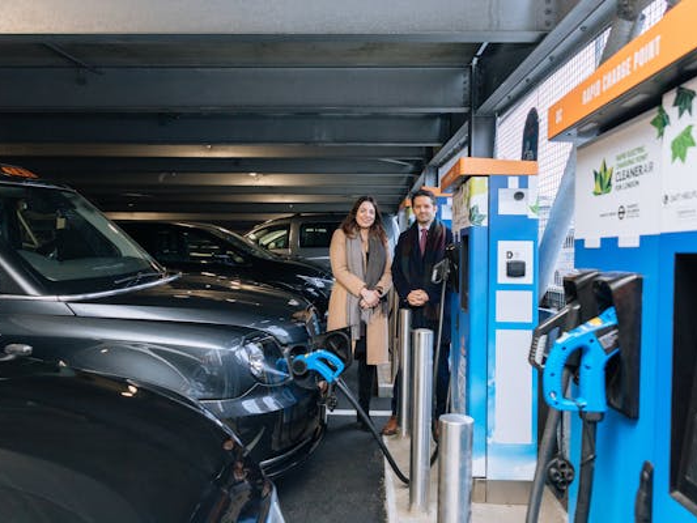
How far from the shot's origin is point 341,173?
11.0 m

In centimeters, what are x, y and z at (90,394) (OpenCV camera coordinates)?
(-80, 41, 181)

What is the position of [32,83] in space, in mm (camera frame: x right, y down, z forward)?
(-3414, -1927, 6260)

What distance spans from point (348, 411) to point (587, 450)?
11.7ft

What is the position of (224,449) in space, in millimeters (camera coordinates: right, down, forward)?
(-372, 562, 1723)

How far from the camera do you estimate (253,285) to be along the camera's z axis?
13.4 feet

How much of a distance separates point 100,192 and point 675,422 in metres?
15.9

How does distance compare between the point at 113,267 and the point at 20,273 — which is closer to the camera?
the point at 20,273

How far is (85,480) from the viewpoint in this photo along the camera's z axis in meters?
1.29

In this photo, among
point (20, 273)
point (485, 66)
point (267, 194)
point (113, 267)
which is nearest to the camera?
point (20, 273)

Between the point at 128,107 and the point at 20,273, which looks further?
the point at 128,107

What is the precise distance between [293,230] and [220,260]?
291 centimetres

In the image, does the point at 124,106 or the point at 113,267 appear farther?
the point at 124,106

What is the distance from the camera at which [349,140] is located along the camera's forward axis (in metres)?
7.82

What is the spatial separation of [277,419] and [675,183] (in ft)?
7.25

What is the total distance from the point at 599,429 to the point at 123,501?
1241mm

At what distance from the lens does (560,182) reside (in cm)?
385

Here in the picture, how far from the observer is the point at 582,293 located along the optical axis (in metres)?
1.51

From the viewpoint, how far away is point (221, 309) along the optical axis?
10.3ft

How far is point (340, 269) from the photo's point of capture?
4.24 m

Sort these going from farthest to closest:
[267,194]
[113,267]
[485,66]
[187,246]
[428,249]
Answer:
[267,194], [187,246], [485,66], [428,249], [113,267]

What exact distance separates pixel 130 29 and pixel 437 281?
8.99 ft

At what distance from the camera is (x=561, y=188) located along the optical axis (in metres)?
3.78
